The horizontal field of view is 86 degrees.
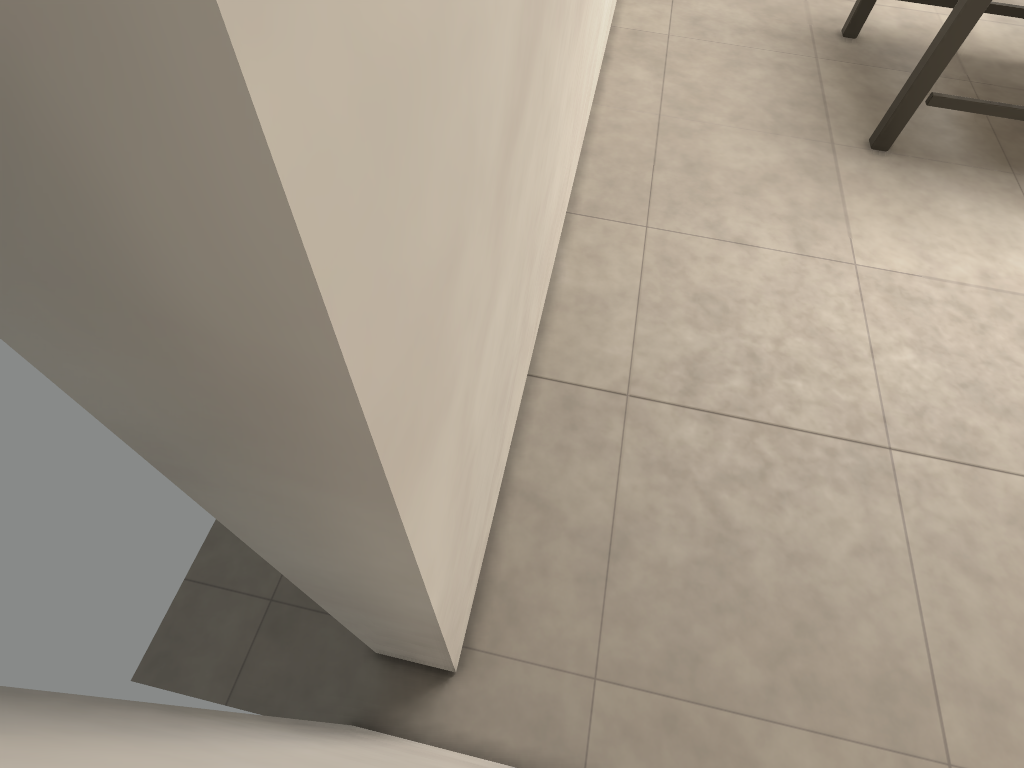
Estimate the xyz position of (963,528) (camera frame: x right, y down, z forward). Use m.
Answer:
(1.101, 0.352, 1.337)

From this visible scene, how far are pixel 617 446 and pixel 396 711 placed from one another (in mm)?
771

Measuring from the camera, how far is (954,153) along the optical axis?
2209 millimetres

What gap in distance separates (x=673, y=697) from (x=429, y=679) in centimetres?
49.5

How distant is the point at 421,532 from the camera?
1.370ft

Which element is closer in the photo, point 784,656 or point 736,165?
point 784,656

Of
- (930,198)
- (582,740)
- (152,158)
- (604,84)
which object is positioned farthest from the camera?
(604,84)

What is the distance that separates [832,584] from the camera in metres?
1.248

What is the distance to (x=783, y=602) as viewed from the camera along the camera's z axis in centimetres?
122.1

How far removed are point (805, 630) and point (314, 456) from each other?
1273 millimetres

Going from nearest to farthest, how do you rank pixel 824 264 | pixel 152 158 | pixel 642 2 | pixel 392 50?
pixel 152 158
pixel 392 50
pixel 824 264
pixel 642 2

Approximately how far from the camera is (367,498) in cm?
32.1

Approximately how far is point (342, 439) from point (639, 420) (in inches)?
50.17

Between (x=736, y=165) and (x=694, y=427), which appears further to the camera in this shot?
(x=736, y=165)

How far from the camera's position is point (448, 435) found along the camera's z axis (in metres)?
0.449

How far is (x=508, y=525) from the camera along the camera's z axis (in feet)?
4.220

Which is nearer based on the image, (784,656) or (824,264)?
(784,656)

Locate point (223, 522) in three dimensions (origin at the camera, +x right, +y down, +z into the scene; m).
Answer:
(-0.237, 0.114, 0.450)

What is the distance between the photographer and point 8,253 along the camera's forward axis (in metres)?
0.187

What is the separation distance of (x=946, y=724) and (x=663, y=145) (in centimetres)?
194.2

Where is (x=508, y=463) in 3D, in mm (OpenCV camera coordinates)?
(-9, 199, 1372)

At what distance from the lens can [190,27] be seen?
10.7 cm

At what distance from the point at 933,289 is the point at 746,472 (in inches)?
40.04
